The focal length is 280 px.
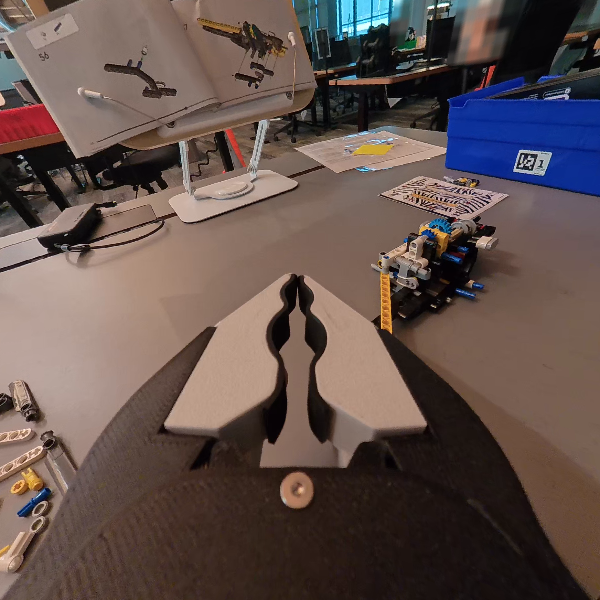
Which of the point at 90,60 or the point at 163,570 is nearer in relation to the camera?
the point at 163,570

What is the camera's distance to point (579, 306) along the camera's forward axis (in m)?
0.225

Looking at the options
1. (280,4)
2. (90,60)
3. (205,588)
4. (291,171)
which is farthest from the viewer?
(291,171)

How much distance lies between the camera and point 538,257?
10.93 inches

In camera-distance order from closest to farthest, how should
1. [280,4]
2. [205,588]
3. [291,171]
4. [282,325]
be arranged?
[205,588], [282,325], [280,4], [291,171]

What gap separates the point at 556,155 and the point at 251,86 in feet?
1.379

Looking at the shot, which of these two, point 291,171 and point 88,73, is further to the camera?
point 291,171

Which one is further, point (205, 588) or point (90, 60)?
point (90, 60)

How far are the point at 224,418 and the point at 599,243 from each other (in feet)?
1.306

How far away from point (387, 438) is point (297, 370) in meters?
0.156

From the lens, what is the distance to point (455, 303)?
9.72 inches

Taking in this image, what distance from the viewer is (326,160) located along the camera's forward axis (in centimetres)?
62.9

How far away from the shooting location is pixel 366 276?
29.2cm

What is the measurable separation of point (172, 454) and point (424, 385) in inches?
2.50

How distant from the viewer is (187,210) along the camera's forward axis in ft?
1.638

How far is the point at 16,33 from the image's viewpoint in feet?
0.976

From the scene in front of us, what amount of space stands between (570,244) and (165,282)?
0.449 meters

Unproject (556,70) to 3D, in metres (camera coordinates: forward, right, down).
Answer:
(3.234, 2.997, -2.674)

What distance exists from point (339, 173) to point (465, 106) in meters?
0.221

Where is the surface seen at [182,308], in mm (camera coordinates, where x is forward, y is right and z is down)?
(294, -124, 9)

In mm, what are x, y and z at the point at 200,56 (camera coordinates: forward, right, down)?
(357, -127, -310)

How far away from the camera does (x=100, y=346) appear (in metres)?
0.265

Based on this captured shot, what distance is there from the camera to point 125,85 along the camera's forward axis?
327 millimetres
